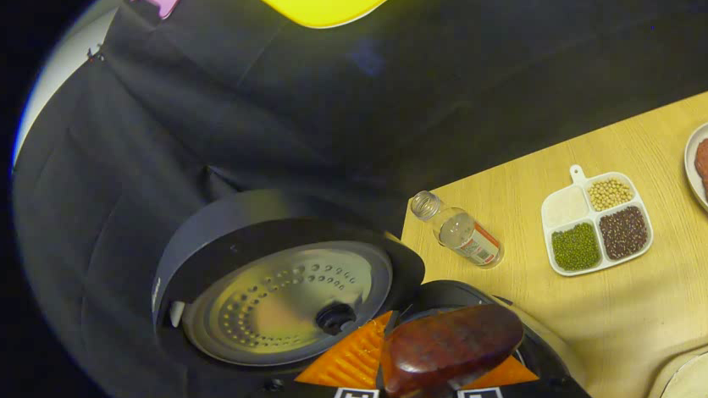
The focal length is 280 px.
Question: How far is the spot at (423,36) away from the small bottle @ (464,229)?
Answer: about 14.4 inches

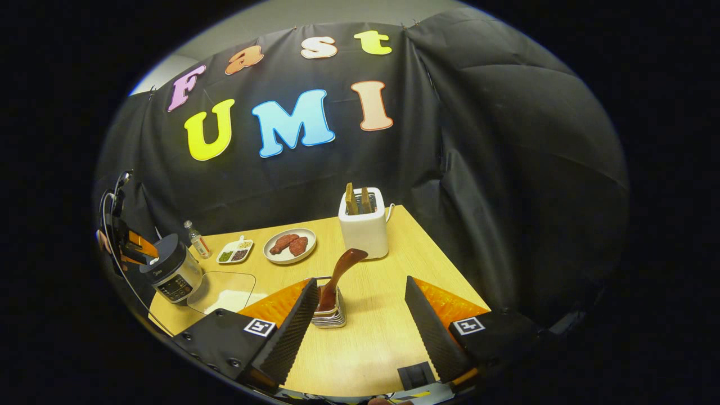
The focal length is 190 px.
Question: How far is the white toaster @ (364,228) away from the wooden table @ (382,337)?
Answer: about 11.5 inches

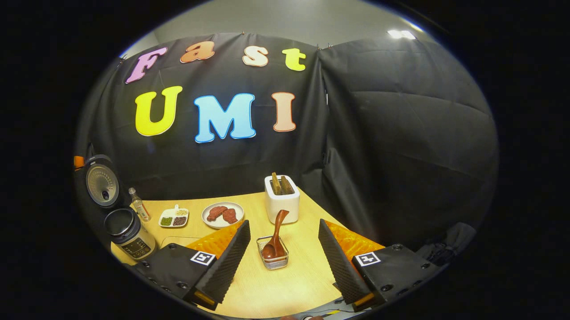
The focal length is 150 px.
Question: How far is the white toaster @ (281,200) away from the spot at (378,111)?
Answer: about 30.4 inches

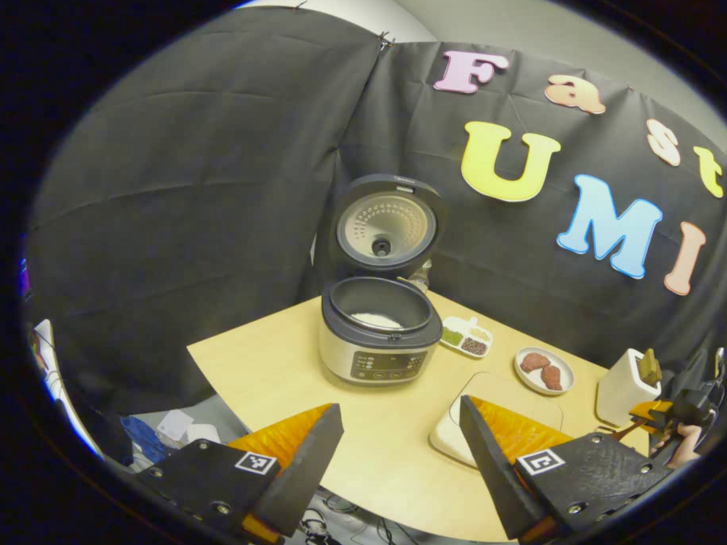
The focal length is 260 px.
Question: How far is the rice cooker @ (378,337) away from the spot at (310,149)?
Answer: about 36.3 inches

